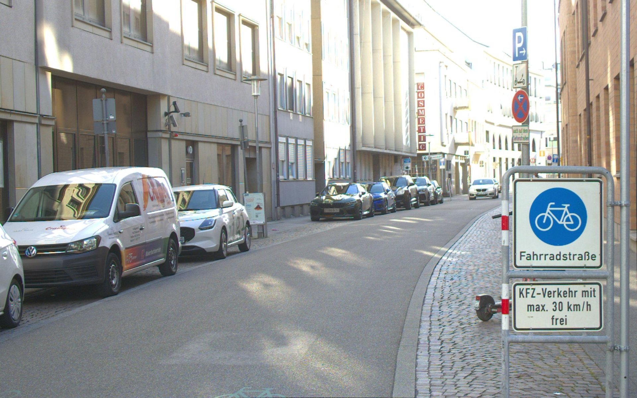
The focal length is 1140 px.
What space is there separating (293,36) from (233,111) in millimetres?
8974

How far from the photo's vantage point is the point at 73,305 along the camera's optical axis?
48.8ft

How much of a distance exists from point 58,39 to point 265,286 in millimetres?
9531

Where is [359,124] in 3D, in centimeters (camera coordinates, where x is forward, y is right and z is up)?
(5778, 218, 355)

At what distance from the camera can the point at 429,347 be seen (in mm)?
10393

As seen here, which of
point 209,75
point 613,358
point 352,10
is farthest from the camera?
point 352,10

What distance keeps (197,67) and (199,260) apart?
12078 millimetres

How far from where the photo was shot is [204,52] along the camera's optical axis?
112 feet

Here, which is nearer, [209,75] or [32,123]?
[32,123]

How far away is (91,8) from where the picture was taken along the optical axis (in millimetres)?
25401

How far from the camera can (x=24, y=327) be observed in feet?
41.7

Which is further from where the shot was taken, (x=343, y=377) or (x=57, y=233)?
(x=57, y=233)

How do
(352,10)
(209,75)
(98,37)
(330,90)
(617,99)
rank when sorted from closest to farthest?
1. (98,37)
2. (617,99)
3. (209,75)
4. (330,90)
5. (352,10)

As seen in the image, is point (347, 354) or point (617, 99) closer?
point (347, 354)

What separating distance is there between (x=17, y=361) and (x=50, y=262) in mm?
4891

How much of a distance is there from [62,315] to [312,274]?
15.9 ft

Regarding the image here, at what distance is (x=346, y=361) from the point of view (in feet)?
31.4

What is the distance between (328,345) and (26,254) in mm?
4248

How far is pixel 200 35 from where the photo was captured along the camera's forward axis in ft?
111

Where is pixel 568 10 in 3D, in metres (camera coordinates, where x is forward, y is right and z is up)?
(51.34, 11.40, 8.29)

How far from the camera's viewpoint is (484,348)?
1042 centimetres

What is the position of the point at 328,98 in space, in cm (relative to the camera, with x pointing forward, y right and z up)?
(5171, 57, 437)

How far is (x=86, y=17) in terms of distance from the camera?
80.6 feet
